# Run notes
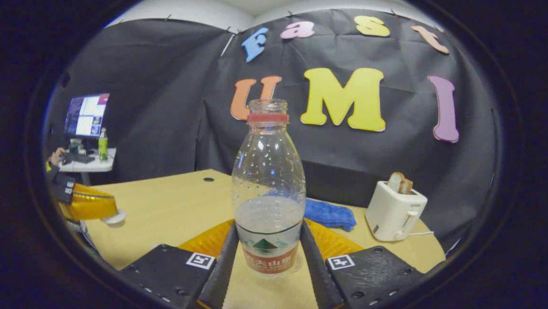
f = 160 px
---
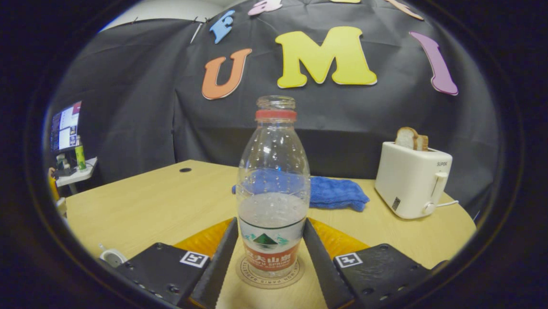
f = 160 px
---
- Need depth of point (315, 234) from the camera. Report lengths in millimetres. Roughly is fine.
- about 104 mm
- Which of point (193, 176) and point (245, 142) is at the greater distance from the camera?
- point (245, 142)
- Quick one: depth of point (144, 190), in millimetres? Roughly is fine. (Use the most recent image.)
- about 384 mm
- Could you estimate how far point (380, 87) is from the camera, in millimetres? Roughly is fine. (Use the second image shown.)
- about 356 mm
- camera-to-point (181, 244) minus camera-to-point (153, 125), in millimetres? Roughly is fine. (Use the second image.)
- about -725 mm
